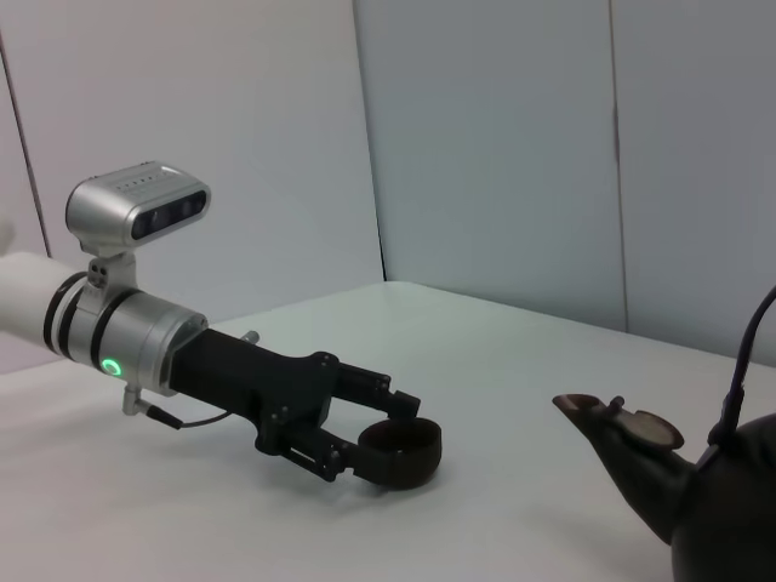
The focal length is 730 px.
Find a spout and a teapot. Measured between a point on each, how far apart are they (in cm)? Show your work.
Spout: pixel (634, 443), depth ≈ 28.8 cm
Teapot: pixel (709, 508), depth ≈ 25.5 cm
Offset across the image ≈ 2.1 cm
Depth offset = 28.8 − 25.5 = 3.3 cm
Straight-line distance = √(offset across the image² + depth offset²) = √(2.1² + 3.3²) = 3.9 cm
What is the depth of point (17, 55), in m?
0.73
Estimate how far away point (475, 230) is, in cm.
83.6
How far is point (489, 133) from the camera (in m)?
0.78
